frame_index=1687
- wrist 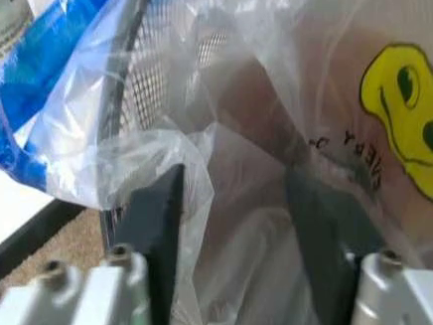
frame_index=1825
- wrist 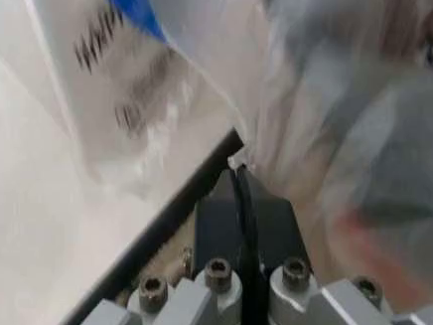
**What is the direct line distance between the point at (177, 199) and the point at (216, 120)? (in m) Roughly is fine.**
The 3D distance between the point at (177, 199) and the point at (216, 120) comes to 0.11 m.

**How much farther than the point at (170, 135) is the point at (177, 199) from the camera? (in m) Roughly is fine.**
The camera's distance to the point at (177, 199) is greater than its distance to the point at (170, 135) by 0.16 m.

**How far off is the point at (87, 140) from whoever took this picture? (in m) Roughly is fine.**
From the lens, the point at (87, 140) is about 0.31 m away.

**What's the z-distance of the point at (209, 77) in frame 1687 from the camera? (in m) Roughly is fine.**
The camera depth at the point at (209, 77) in frame 1687 is 0.16 m.

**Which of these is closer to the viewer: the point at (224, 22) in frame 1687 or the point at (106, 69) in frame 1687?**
Between the point at (224, 22) in frame 1687 and the point at (106, 69) in frame 1687, the one closer to the camera is the point at (106, 69) in frame 1687.

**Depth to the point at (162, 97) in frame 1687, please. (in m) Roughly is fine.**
The range from the camera to the point at (162, 97) in frame 1687 is 0.15 m.

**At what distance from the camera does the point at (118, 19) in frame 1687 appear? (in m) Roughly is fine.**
The point at (118, 19) in frame 1687 appears at a camera distance of 0.13 m.

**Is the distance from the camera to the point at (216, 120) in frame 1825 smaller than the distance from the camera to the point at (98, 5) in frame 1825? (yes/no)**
no

